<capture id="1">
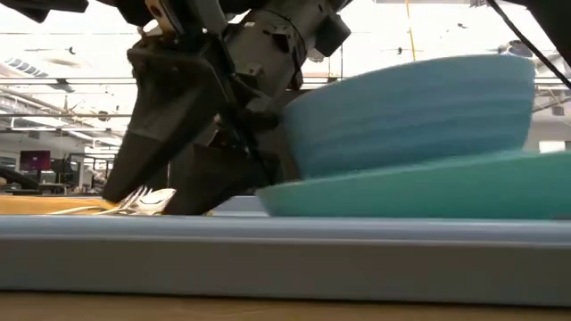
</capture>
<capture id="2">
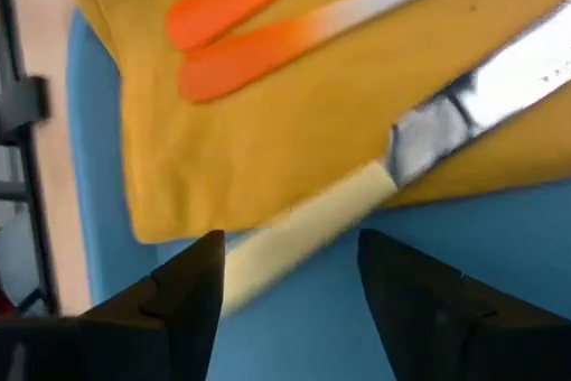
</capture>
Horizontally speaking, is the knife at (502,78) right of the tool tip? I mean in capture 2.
Yes
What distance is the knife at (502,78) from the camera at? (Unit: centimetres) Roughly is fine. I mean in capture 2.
Relative to the camera, the knife at (502,78) sits at a depth of 8 centimeters.
